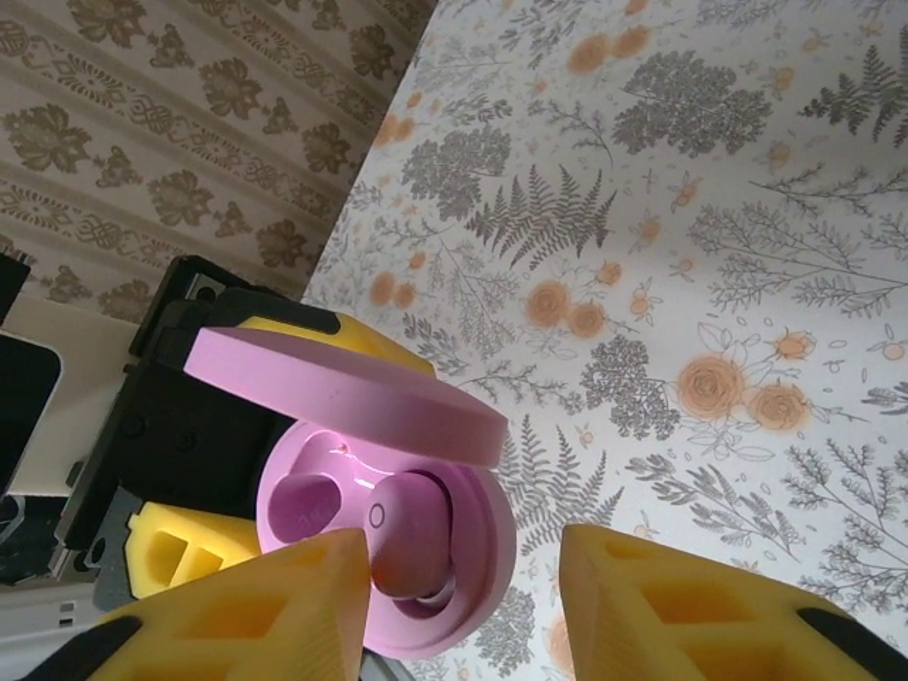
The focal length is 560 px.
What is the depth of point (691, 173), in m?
0.41
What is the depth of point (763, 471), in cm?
32.5
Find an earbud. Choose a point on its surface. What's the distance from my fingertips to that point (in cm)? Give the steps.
Where the fingertips would meet: pixel (465, 551), depth ≈ 9.3 cm
Earbud: pixel (407, 510), depth ≈ 9.5 cm
Forward = object depth - fingertip depth = 9.5 - 9.3 = 0.2 cm
Right of the fingertips ≈ -1.0 cm
Down from the fingertips ≈ -0.7 cm
Distance = √(forward² + right² + down²) = √(0.2² + (-1.0)² + (-0.7)²) = 1.2 cm
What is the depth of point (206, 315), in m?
0.15
